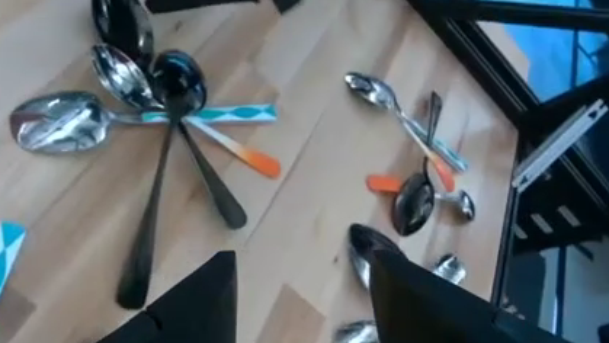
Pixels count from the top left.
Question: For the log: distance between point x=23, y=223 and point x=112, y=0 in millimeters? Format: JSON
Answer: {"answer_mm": 164}

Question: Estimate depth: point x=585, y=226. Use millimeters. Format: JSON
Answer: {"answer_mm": 771}

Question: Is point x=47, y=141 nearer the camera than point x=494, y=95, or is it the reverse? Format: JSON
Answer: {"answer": "point x=47, y=141"}

